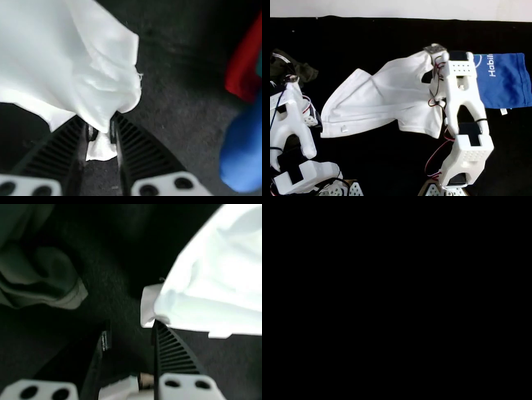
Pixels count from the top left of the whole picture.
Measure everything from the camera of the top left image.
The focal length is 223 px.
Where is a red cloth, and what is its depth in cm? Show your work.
Pixel: (245, 62)
Endpoints: (239, 97), (258, 15)
Size in the image = sqrt((258 - 239)**2 + (97 - 15)**2) = 84 px
Actual size ~ 5.4 cm
Depth = focal length * actual size / size in the image = 223 * 5.4 / 84 = 14.3 cm
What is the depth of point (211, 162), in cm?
21.3
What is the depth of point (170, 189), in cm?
7.2
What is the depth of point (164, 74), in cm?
17.3
